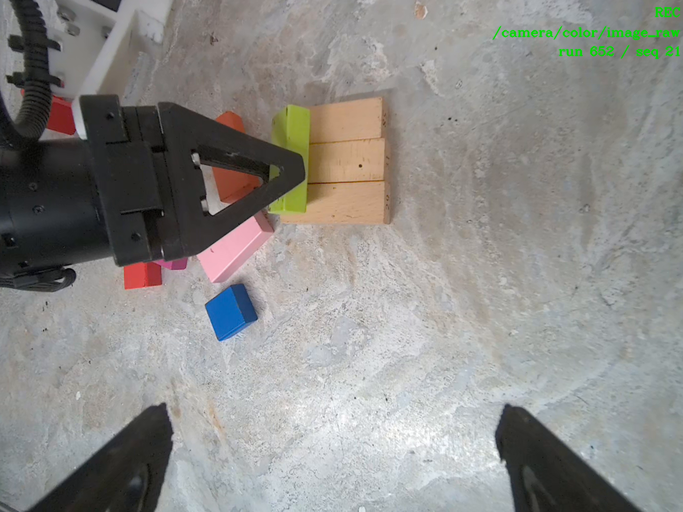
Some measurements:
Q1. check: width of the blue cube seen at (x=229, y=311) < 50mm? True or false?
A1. True.

